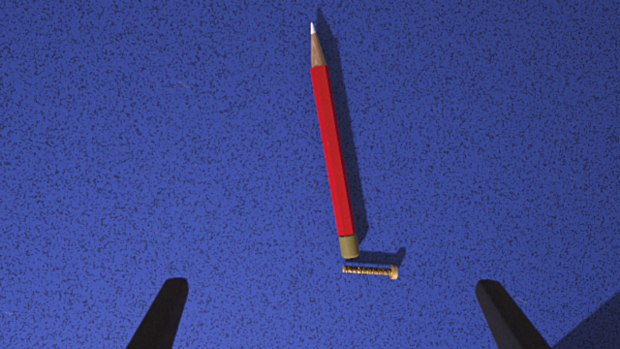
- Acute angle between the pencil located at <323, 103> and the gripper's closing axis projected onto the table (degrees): 80 deg
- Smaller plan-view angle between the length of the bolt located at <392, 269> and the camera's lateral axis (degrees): 5 deg
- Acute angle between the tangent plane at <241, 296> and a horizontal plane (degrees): 0 deg
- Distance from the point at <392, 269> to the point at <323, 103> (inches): 3.8in
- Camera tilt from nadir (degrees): 5 deg
